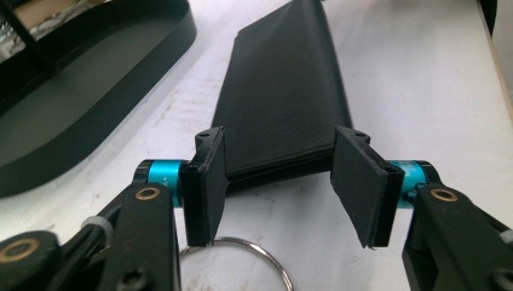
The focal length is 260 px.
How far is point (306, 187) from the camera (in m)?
0.17
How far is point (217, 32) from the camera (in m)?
0.32
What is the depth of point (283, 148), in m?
0.15
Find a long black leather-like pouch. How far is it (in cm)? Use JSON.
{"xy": [280, 112], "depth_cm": 17.2}
